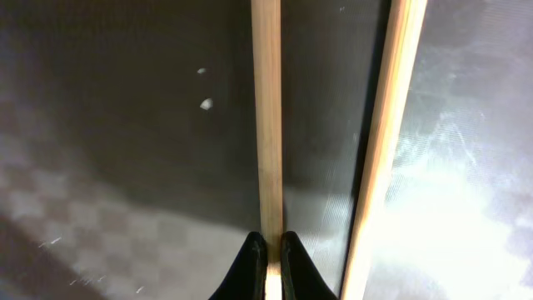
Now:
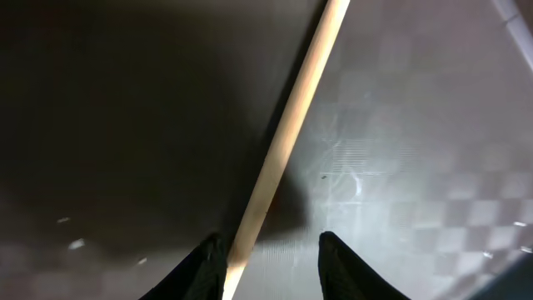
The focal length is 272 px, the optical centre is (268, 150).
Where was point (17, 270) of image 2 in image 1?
[141, 124]
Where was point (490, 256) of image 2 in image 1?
out of view
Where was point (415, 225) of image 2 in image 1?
out of view
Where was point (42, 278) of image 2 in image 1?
[163, 139]
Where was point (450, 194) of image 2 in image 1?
out of view
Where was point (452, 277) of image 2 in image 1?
out of view
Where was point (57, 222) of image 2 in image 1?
[190, 73]
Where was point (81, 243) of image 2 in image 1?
[210, 106]
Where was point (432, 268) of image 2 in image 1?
out of view
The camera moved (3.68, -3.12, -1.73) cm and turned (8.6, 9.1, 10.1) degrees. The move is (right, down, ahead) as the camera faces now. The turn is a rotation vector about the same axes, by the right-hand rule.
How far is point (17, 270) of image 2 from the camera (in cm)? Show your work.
In image 1: (141, 124)
Lens distortion: small
Without the rotation = (141, 124) rotated by (-8.6, -9.1, -10.1) degrees = (84, 193)
Shift in y = 193 - 270 = -77 px
Pixels from centre = 193 - 150 = 43 px
Depth = (focal length * move down - pixels from centre * move ahead) / shift = (272 * (-3.12) - 43 * (-1.73)) / (-77) = (-848.64 - (-74.39)) / (-77) = -774.25 / (-77) = 10.1 cm
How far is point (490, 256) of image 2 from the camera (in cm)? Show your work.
In image 1: out of view, so can't triangulate
Depth by eye ~ 12.0 cm
